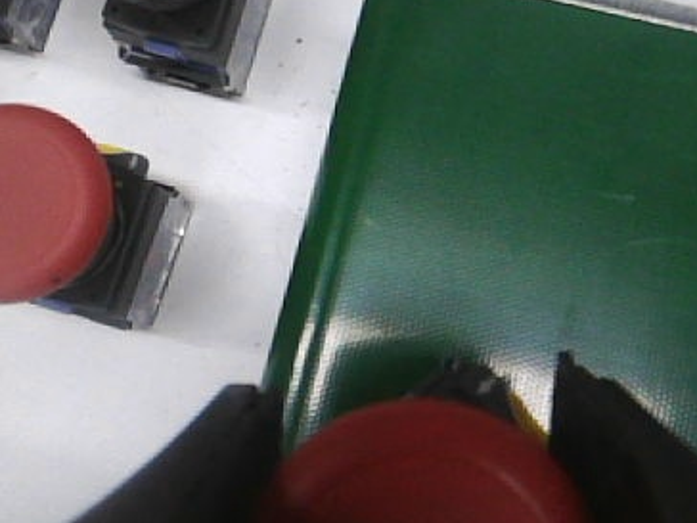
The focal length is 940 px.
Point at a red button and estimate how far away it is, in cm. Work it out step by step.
Pixel: (6, 198)
Endpoints: (7, 106), (7, 301)
Span in the image = 301 - 106 = 195 px
Physical span ≈ 3.6 cm
Distance = focal length · physical span / span in the image = 940 · 3.6 / 195 = 17.4 cm
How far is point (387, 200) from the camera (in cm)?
18.0
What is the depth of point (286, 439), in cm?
17.3
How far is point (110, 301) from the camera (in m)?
0.213
